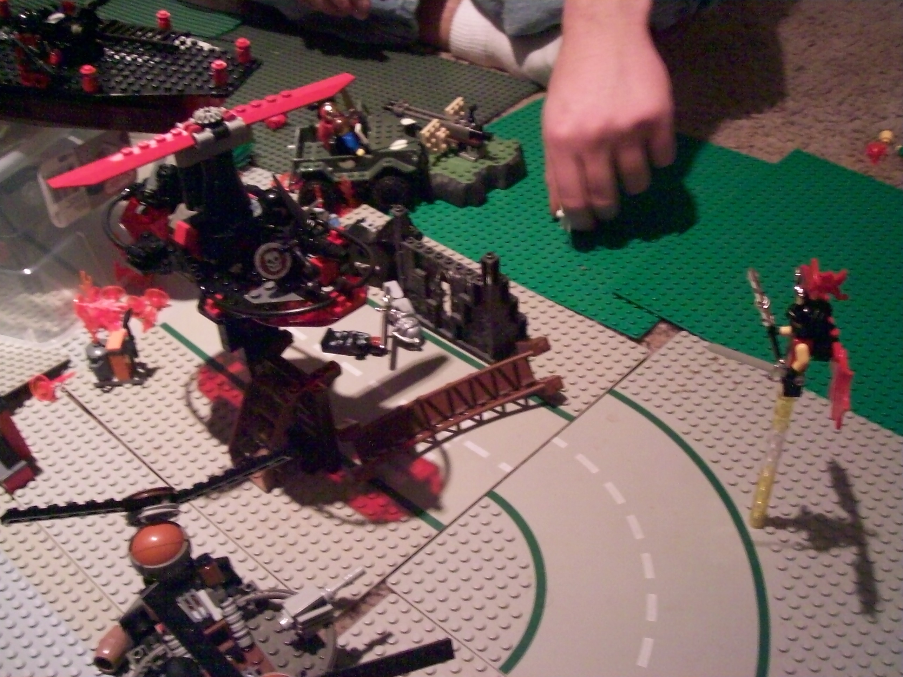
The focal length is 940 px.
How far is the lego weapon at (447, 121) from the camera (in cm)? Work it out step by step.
Edge pixels: (383, 106), (491, 138)
True span: about 8.7 cm
Span in the image = sqrt((491 - 383)^2 + (138 - 106)^2) = 113 px
Distance = focal length * true span / span in the image = 940 * 8.7 / 113 = 72.4 cm
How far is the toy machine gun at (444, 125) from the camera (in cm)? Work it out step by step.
Edge pixels: (383, 107), (491, 138)
True span: about 8.7 cm
Span in the image = sqrt((491 - 383)^2 + (138 - 107)^2) = 112 px
Distance = focal length * true span / span in the image = 940 * 8.7 / 112 = 73.0 cm
